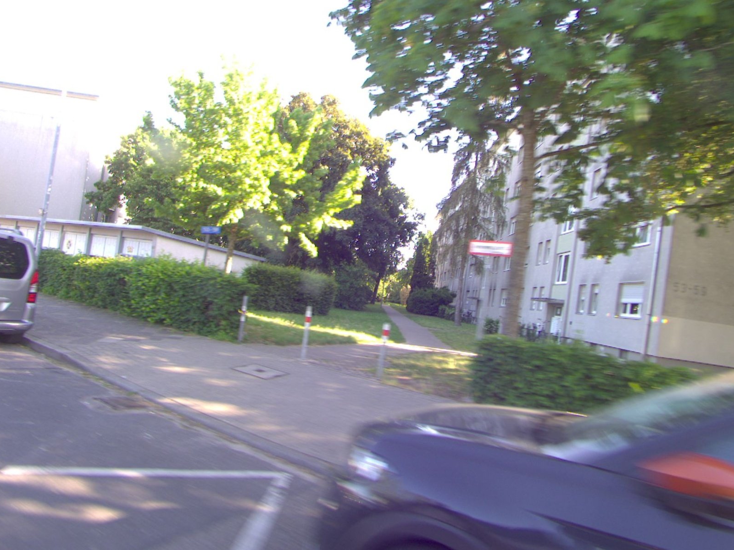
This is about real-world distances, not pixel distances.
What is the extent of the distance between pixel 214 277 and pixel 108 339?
2300 millimetres

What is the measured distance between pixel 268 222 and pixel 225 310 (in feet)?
19.8

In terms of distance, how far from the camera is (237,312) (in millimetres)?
9741

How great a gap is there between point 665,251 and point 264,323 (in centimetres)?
1362

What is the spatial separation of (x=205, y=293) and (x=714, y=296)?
16180 mm

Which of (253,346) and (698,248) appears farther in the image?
(698,248)

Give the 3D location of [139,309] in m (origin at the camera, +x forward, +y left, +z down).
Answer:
(10.70, 5.41, 0.79)

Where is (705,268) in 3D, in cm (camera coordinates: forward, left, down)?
(1532, -1141, -21)

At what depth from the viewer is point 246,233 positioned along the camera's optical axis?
1460 cm

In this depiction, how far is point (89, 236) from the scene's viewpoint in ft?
73.2

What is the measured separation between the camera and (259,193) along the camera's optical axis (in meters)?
13.7

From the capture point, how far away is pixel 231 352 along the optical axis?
839 cm

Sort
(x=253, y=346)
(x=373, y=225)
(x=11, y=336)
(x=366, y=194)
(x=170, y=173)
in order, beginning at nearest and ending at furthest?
(x=11, y=336) < (x=253, y=346) < (x=170, y=173) < (x=373, y=225) < (x=366, y=194)

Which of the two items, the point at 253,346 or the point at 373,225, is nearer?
the point at 253,346

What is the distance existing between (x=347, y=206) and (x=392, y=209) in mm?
23532

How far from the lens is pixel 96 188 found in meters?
44.0

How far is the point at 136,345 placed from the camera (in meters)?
7.94

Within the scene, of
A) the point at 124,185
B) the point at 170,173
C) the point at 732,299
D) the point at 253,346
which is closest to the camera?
the point at 253,346

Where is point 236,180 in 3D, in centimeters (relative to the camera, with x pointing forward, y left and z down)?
(1168, 335, -233)

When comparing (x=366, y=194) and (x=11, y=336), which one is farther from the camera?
(x=366, y=194)

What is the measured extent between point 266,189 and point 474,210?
1965 cm

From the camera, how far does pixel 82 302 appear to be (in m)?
12.4

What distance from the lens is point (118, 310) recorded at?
11416 mm
